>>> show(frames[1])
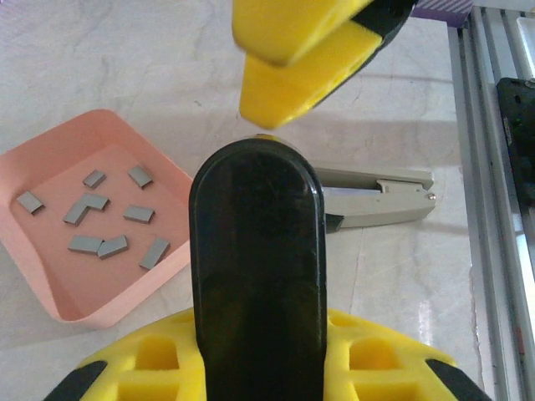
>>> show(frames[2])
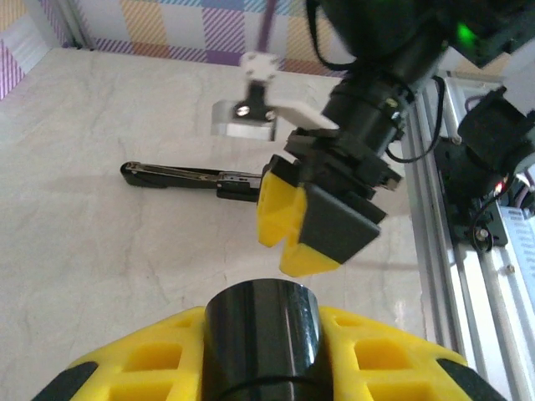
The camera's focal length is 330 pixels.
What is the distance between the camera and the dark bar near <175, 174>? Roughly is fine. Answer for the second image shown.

roughly 0.46 m

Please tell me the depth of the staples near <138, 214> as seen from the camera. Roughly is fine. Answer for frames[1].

roughly 0.29 m

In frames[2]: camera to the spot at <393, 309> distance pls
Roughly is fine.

roughly 0.38 m

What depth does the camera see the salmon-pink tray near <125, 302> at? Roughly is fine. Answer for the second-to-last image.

roughly 0.23 m

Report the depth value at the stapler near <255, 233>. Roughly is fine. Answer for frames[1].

roughly 0.07 m

